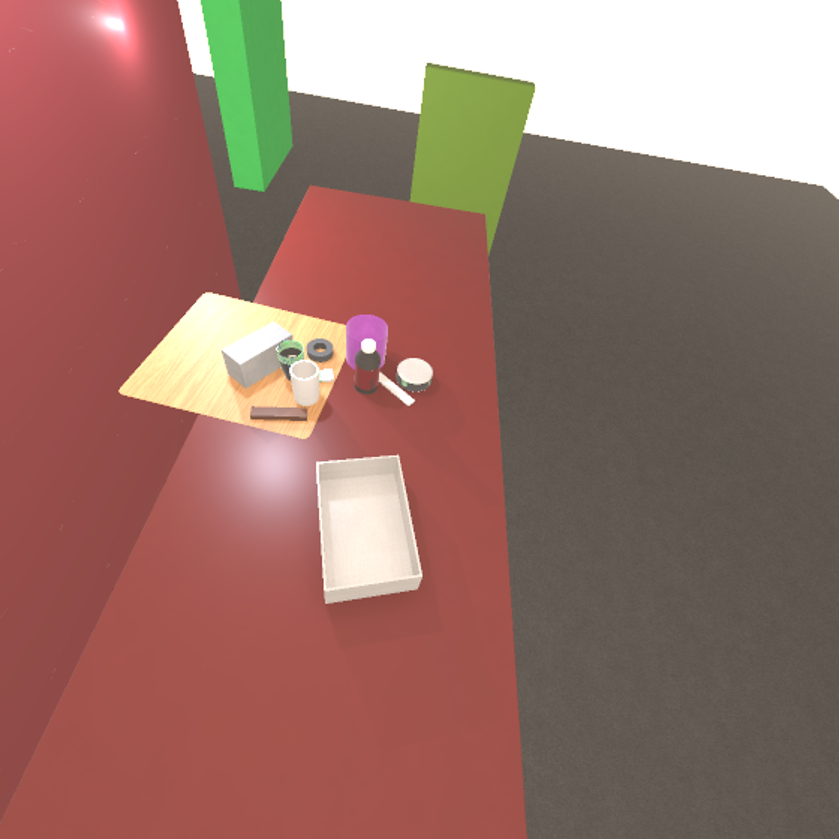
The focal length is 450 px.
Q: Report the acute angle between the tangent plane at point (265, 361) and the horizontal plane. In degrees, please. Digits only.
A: 90
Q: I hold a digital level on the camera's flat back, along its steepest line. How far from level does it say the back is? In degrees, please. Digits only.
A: 39
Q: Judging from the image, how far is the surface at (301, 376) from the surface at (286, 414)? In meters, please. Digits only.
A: 0.093
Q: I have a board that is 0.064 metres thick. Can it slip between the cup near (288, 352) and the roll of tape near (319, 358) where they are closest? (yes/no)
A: no
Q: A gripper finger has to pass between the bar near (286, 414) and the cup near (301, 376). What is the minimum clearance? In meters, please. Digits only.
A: 0.016
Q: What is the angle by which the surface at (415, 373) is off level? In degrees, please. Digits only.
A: 2
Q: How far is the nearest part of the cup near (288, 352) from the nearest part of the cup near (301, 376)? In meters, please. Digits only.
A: 0.014
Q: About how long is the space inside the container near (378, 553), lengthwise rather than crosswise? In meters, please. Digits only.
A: 0.229
